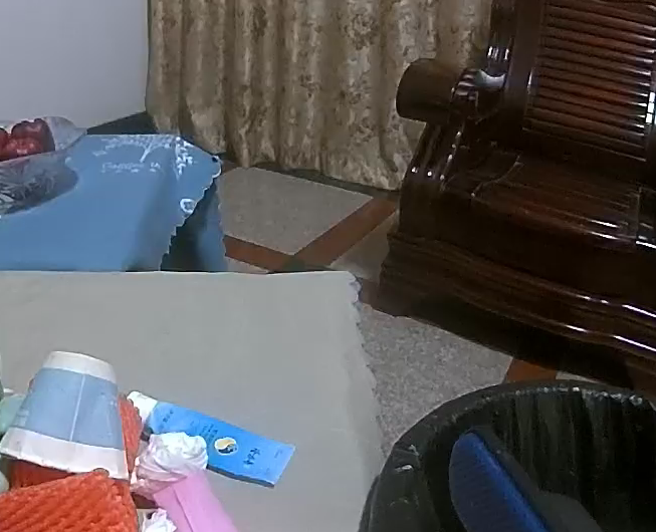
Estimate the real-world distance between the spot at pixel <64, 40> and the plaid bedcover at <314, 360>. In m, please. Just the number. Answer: not visible
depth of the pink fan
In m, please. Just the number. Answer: not in frame
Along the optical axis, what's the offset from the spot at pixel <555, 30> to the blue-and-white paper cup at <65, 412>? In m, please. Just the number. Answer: -1.36
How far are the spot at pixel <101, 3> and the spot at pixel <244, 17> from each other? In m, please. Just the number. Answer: 0.61
